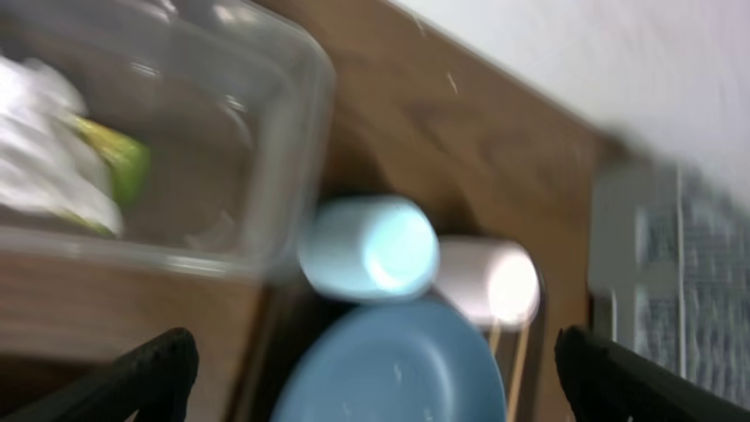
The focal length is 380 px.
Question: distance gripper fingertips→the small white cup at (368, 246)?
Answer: roughly 13.0 cm

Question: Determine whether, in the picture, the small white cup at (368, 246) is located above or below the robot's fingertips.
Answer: In the picture, the small white cup at (368, 246) is above the robot's fingertips.

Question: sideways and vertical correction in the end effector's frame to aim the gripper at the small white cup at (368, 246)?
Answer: Move 0.5 cm left and 4.5 cm down.

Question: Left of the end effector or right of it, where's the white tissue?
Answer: My answer: left.

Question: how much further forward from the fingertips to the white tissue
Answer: Close to 10.1 cm.

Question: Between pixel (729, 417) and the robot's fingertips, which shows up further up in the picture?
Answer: In the picture, the robot's fingertips appear further up.

